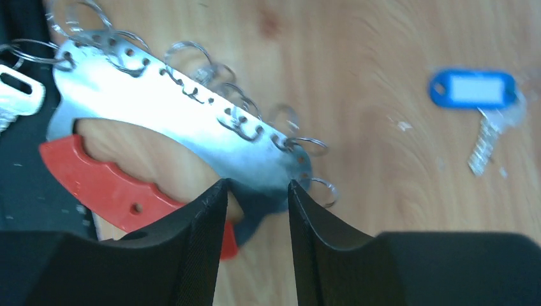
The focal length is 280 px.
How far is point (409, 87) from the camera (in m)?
0.156
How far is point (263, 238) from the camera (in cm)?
15.5
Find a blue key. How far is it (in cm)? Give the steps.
Pixel: (462, 88)
Edge pixels: (428, 88), (515, 88)
Size in pixels = 515 − 428 = 87 px
Actual size ≈ 4.9 cm
Distance = focal length × actual size ÷ size in pixels = 280 × 4.9 ÷ 87 = 15.8 cm
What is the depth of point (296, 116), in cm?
15.3
